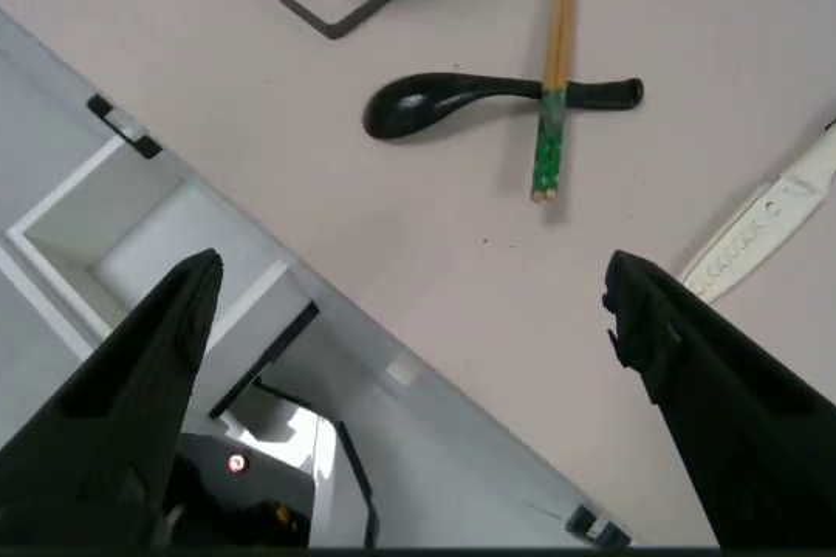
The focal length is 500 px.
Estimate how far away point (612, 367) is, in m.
0.262
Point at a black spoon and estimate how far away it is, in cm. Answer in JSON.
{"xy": [421, 98], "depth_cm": 30.0}
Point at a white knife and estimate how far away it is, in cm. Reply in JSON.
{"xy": [785, 200], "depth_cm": 27.9}
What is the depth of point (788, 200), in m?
0.279
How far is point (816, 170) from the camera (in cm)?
28.3
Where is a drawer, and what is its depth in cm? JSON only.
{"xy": [132, 214], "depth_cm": 77.4}
